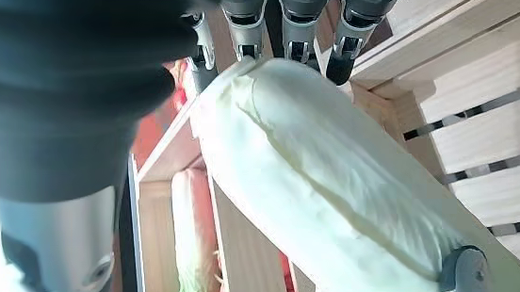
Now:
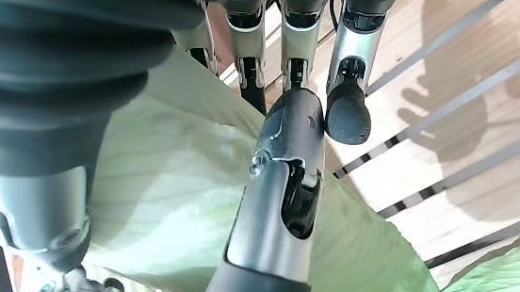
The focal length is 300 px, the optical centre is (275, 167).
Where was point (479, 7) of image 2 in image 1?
out of view
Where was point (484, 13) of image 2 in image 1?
out of view
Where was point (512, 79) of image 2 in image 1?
out of view
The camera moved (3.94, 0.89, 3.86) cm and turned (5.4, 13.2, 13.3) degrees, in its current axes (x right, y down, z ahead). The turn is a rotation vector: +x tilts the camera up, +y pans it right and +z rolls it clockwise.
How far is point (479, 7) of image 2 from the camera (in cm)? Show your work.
Match in image 1: out of view, so can't triangulate
Depth ≈ 37.4 cm
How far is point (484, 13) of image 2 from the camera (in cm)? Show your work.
Match in image 1: out of view, so can't triangulate
Depth ≈ 37.2 cm
